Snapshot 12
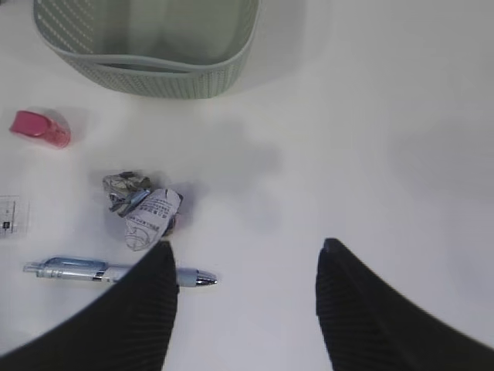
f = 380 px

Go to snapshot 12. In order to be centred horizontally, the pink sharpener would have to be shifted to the right.
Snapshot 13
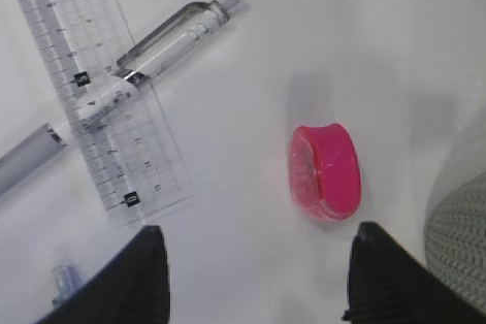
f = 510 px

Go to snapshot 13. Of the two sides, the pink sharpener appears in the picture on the right.
